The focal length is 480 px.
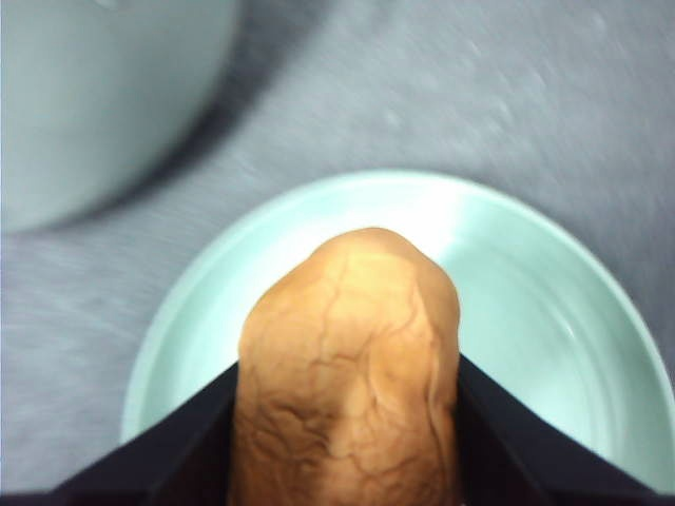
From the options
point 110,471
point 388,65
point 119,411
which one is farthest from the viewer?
point 388,65

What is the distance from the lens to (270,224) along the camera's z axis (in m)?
0.210

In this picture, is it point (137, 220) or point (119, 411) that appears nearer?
point (119, 411)

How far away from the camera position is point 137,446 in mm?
79

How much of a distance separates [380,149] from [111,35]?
4.82 inches

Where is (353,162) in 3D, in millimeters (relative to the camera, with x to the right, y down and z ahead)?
(4, -44, 235)

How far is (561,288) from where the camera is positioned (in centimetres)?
18.5

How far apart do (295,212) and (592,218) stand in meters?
0.127

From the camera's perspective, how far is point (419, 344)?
8.8 centimetres

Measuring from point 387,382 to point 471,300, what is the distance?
12.4 centimetres

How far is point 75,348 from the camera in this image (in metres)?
0.238

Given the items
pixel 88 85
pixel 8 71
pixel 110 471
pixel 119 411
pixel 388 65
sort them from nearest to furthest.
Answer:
pixel 110 471 < pixel 8 71 < pixel 88 85 < pixel 119 411 < pixel 388 65

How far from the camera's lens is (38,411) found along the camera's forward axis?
23.3 centimetres

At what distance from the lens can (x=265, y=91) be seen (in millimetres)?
260

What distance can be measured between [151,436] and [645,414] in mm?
176

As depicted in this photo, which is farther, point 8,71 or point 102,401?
point 102,401

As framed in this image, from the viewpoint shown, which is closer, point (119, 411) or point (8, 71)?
point (8, 71)

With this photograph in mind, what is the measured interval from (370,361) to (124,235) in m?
0.208

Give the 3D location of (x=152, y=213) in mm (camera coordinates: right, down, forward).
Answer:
(-102, -20, 252)

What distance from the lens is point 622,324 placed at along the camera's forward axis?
0.170m

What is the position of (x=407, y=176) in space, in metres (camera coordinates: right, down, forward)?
(0.025, -0.031, 0.198)

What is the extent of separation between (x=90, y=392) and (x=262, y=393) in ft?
0.604

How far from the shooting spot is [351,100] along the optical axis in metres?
0.246
